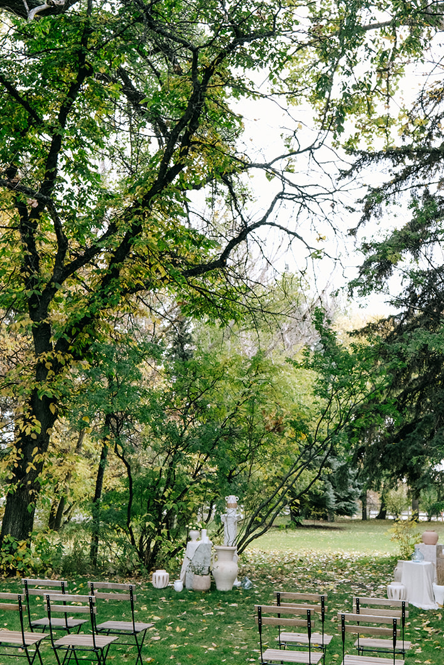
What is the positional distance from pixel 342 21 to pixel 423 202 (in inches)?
158

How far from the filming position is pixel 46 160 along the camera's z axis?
38.2 ft

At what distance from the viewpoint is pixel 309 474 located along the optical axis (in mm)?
13649

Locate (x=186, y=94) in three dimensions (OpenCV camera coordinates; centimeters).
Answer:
(-58, -386, 1125)

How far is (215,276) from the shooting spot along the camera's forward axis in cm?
1219

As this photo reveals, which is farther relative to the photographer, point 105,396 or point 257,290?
point 257,290

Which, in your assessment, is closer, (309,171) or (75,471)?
(309,171)

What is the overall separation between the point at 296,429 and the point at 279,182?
4268 mm

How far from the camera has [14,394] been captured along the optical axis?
426 inches

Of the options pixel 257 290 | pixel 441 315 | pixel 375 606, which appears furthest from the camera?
pixel 257 290

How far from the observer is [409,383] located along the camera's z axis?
42.9ft

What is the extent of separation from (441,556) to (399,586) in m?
1.11

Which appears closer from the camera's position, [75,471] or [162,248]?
[162,248]

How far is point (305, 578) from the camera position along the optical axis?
1266cm

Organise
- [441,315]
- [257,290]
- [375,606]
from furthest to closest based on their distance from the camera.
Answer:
[257,290] → [441,315] → [375,606]

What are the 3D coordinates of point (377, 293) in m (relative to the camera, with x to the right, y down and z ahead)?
(2.79, -0.69, 12.46)

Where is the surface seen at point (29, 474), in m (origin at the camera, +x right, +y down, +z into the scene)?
(-3.12, 2.30, 11.10)

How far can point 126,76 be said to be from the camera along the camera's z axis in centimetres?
1220

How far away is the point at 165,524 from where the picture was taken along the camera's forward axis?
12412 millimetres

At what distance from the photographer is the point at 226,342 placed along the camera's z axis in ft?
61.8

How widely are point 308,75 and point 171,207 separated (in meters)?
3.60

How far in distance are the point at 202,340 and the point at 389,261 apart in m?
6.52

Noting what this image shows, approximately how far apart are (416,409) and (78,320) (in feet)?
21.3
